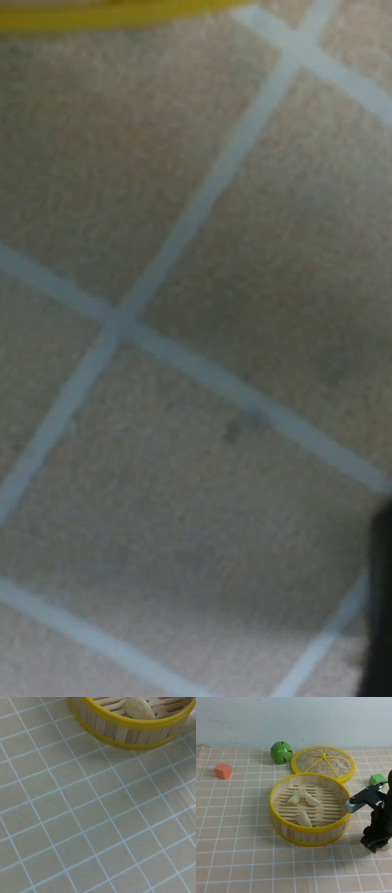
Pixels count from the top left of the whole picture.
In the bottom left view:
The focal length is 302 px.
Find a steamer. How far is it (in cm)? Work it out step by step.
Position in the image: (133, 727)
Endpoints: (79, 723), (184, 723)
Size in the image = 184 - 79 = 105 px
True size ≈ 17.8 cm
Distance from the camera = focal length · true size / size in the image = 302 · 17.8 / 105 = 51.2 cm
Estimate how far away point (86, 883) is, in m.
0.423
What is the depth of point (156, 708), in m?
0.511
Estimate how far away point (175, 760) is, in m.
0.533
